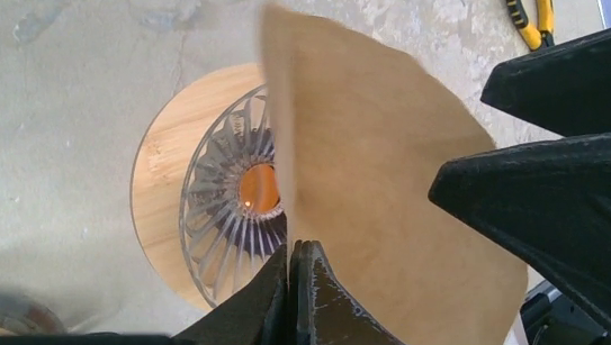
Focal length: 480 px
What's the range from the camera to pixel (x=134, y=111)?
33 cm

Kindly provide the distance between pixel (x=19, y=153) and pixel (x=185, y=117).
16 cm

If I'm looking through this camera, how far away is pixel (x=19, y=153)?
30 cm

Range to pixel (x=553, y=208)?
10 cm

Need depth of pixel (x=185, y=117) from the camera.
21 cm

Nearer to camera: pixel (x=433, y=338), or pixel (x=41, y=72)?
pixel (x=433, y=338)

What's the distance from my viewpoint to pixel (x=171, y=20)?
34 cm

